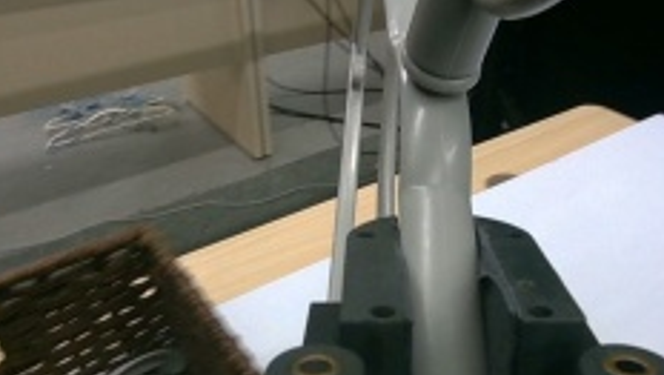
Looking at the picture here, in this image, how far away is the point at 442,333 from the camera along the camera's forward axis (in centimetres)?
8.8

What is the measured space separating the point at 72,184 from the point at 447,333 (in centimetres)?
194.9

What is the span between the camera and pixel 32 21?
4.834 feet

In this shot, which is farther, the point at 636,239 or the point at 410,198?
the point at 636,239

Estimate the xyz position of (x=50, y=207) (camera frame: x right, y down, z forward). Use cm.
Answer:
(-77.3, 5.8, 177.8)

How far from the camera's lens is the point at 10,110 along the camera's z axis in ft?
5.05

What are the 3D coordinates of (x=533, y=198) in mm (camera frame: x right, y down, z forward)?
(194, 11, 582)

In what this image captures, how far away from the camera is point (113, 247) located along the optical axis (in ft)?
1.12

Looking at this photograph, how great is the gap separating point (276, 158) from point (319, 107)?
0.37 metres

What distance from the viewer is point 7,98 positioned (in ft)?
4.99

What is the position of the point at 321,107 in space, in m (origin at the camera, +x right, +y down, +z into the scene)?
(-0.031, -0.285, 2.268)

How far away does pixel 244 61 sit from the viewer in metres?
1.81

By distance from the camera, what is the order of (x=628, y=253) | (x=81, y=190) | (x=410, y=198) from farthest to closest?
(x=81, y=190), (x=628, y=253), (x=410, y=198)

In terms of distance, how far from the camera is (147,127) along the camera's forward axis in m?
2.17

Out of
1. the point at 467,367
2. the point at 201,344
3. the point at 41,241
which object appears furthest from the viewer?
the point at 41,241

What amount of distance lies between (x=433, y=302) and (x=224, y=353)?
0.21 metres

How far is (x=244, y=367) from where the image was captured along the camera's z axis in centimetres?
26.2

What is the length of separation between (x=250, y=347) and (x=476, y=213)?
0.814ft

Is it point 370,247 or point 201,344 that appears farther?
point 201,344

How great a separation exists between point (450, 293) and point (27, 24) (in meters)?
1.59

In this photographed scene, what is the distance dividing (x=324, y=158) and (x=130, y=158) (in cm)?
60.5

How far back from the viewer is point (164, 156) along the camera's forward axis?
6.589 feet

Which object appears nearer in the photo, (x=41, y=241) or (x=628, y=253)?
(x=628, y=253)
